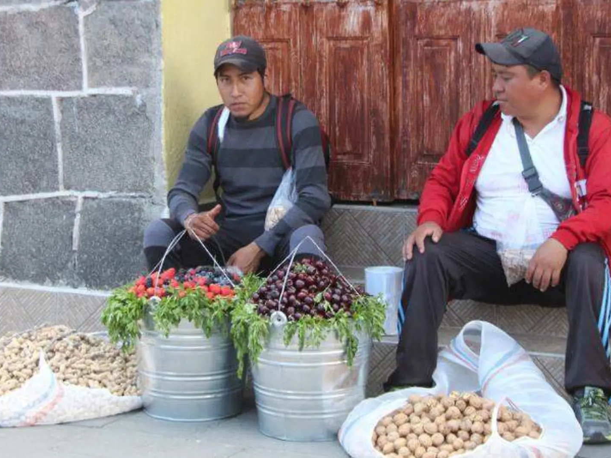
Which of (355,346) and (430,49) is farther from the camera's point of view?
(430,49)

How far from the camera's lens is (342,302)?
4.79 meters

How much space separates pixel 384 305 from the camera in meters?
4.89

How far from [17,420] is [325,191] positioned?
1693mm

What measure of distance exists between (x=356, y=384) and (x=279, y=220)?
3.19ft

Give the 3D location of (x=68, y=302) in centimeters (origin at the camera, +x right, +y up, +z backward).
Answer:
(-122, -38, -631)

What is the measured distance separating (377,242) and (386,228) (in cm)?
8

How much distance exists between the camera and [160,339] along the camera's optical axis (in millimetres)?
5039

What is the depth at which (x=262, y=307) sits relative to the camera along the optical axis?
189 inches

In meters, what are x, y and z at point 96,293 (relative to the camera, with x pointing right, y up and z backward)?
(-1.06, -0.33, -6.25)

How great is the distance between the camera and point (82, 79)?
617 cm

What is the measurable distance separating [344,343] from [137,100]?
194 cm

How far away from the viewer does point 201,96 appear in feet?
20.8

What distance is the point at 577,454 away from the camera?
463 cm

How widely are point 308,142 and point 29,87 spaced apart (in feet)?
5.27

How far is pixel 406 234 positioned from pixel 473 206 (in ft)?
2.13

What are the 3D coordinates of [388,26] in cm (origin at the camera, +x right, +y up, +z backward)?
(41, 100, -612)

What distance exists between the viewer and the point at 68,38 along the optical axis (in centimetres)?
617

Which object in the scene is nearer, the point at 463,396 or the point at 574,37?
the point at 463,396

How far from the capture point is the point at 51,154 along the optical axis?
6302 mm

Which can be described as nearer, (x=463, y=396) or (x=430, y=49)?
(x=463, y=396)
